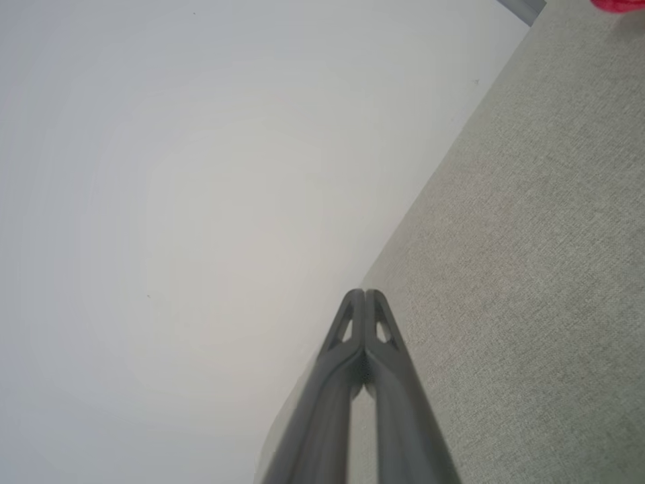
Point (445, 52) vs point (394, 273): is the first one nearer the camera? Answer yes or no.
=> no
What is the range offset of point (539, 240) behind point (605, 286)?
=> 4.5 cm
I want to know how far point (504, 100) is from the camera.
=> 29.5 cm
